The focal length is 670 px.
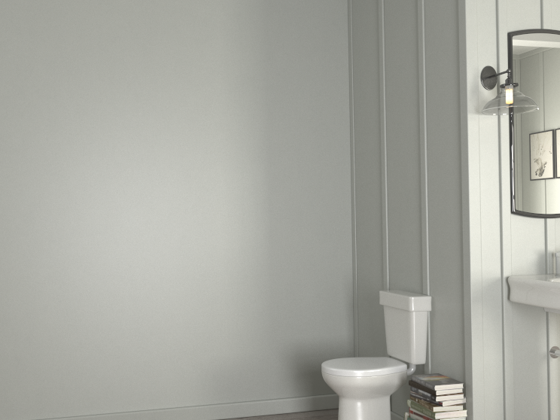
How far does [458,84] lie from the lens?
3.21 m

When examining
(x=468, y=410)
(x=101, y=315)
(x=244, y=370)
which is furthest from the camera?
(x=244, y=370)

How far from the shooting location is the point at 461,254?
10.5 feet

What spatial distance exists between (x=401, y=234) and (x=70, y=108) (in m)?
1.95

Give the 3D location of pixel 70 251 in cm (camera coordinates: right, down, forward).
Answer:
(-117, 23, 362)

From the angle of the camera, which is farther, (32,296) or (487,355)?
(32,296)

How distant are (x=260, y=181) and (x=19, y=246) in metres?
1.45

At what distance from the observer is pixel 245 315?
397 centimetres

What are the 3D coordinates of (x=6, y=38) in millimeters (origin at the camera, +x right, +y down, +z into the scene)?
(-1495, -941, 3527)

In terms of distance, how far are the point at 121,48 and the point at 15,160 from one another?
0.88 metres

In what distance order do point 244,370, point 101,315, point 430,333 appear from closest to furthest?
point 430,333, point 101,315, point 244,370

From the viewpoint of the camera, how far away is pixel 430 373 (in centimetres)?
343

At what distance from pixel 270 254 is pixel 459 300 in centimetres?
122

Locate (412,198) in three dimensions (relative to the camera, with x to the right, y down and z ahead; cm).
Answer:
(69, -6, 358)

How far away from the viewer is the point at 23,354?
3.52m

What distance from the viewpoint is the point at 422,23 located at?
3.46 m

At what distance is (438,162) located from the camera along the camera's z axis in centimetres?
336

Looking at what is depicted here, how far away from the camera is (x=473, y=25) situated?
3.14 metres

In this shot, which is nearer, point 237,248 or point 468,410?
point 468,410

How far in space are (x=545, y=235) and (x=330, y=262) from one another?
131 centimetres

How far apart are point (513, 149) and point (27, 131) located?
2.49 m

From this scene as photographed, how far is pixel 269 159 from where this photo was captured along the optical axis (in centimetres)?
404

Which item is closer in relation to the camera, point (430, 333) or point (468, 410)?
point (468, 410)
